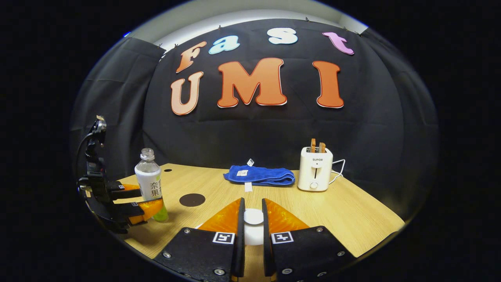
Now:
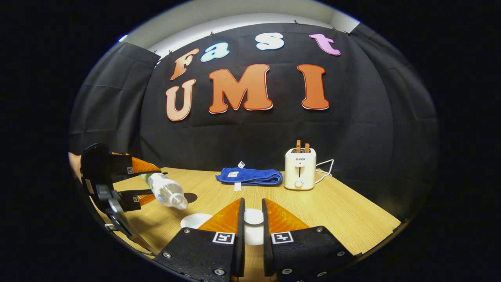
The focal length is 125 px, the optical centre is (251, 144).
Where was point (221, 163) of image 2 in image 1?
[229, 161]
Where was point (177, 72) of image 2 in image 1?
[184, 65]
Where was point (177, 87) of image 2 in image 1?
[183, 80]
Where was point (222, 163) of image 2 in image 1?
[229, 160]
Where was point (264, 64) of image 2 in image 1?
[278, 58]
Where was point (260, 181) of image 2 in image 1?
[272, 181]
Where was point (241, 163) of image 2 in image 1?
[250, 160]
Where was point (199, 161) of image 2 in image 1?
[205, 157]
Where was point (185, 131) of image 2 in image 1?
[191, 126]
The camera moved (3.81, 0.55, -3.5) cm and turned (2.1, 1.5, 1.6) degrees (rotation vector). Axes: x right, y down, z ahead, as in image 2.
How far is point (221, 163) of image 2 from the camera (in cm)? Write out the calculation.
Match in image 1: (229, 161)
Lens distortion: small
With the camera's turn undone = (229, 161) rotated by (-2.1, -1.5, -1.6) degrees = (226, 166)
Shift in x = 226 - 221 = 5 px, too small to triangulate
Estimated depth ≈ 68.3 cm
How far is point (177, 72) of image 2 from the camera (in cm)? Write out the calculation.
Match in image 1: (184, 65)
Lens distortion: too large to triangulate
Estimated depth ≈ 69.3 cm
